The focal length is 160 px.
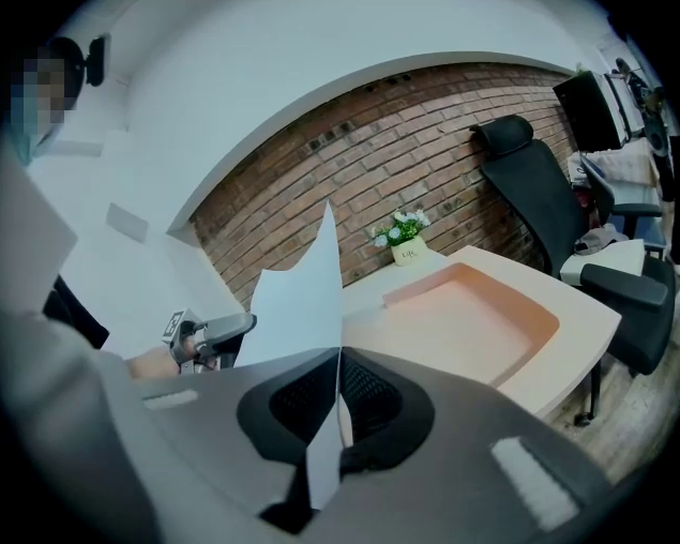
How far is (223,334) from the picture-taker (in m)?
0.193

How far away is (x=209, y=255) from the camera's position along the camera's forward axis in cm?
69.6

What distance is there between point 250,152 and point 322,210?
0.377 meters

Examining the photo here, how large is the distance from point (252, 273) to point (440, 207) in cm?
86.2

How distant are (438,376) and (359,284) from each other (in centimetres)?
57.4

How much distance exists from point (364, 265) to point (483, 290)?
1.486 feet

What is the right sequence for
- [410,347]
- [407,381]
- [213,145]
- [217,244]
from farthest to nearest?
[217,244] > [213,145] > [410,347] > [407,381]

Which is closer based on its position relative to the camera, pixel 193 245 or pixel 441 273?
pixel 441 273

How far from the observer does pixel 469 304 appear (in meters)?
0.246

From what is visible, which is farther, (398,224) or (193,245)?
(193,245)

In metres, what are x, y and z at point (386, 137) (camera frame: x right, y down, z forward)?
(0.172, -0.506, 0.492)

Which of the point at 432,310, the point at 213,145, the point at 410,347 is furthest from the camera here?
the point at 213,145

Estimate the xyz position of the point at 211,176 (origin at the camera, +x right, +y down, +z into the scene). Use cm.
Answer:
(-48.4, -35.7, 46.2)

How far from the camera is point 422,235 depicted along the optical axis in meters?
0.593

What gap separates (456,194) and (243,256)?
956 millimetres

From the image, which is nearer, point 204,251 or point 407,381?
point 407,381

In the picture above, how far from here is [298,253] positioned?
0.658 m

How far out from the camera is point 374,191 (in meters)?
0.561

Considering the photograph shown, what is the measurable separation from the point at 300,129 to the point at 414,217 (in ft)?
1.810

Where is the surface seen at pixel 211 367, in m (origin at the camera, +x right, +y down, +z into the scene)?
(-0.214, 0.160, 0.207)

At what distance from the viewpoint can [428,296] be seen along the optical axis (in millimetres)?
338

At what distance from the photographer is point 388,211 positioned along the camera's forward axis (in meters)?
0.579

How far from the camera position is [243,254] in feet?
2.229
